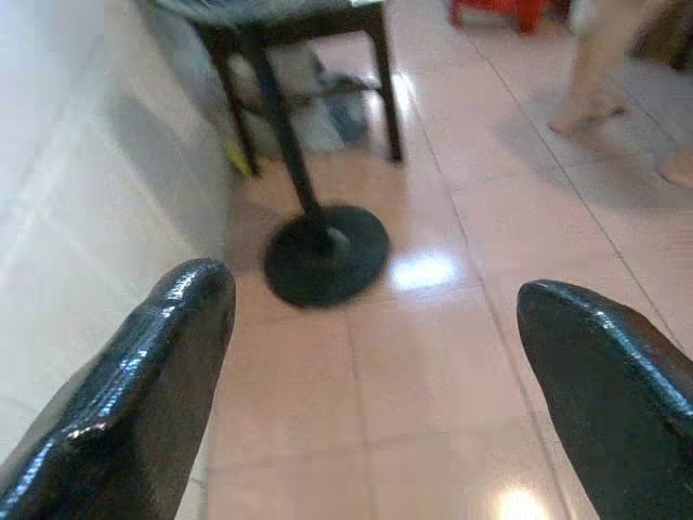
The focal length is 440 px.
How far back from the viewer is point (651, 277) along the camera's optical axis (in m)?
0.835

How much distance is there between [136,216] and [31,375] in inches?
11.79

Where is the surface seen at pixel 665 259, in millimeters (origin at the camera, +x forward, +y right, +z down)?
(850, 621, 1)

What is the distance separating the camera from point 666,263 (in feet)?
2.775

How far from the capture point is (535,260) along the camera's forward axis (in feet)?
2.941

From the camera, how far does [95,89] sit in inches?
24.77

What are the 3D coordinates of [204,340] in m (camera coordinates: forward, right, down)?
(0.081, -0.027, 0.015)

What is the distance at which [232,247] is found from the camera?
1061 millimetres

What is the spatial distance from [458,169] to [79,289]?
877mm

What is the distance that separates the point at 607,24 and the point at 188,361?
3.835ft

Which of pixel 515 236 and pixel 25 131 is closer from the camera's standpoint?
pixel 25 131

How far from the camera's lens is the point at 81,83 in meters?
0.599

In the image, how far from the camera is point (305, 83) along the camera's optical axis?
105.1 cm

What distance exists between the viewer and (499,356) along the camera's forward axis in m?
0.805

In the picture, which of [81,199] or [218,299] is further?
[81,199]

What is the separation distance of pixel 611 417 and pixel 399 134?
3.497 feet

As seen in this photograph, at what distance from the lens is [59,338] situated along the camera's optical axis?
484 millimetres

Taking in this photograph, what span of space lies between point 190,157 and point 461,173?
64.1 centimetres

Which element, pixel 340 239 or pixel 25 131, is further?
pixel 340 239

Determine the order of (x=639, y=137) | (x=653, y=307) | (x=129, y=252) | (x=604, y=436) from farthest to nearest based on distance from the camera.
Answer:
(x=639, y=137)
(x=653, y=307)
(x=129, y=252)
(x=604, y=436)

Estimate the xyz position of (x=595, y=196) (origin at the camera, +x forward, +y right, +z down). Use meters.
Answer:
(0.969, 0.548, -0.139)

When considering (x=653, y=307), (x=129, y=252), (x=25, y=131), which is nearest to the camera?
(x=25, y=131)

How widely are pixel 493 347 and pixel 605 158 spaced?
577 millimetres
